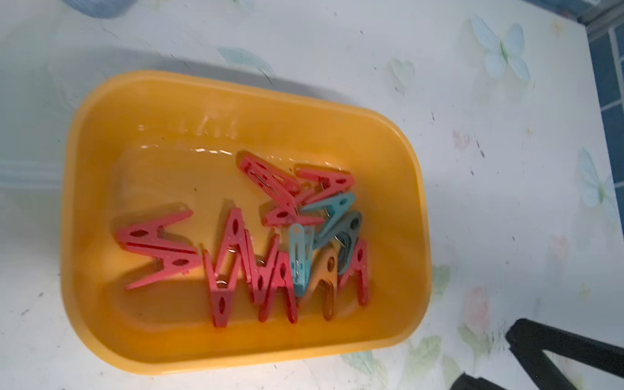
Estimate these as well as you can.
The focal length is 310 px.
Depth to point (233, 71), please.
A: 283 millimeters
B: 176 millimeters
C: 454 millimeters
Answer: A
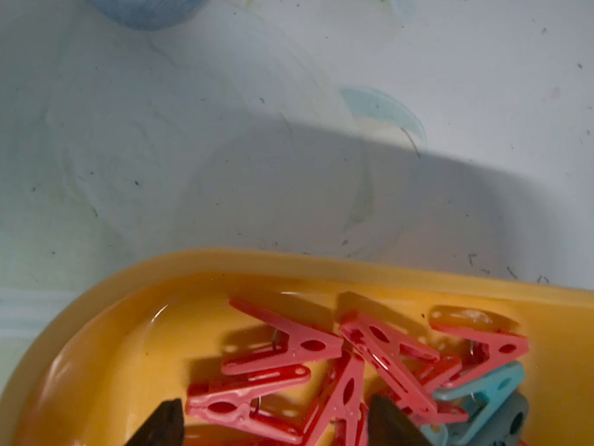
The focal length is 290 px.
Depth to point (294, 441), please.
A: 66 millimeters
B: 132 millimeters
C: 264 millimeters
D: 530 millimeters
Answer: B
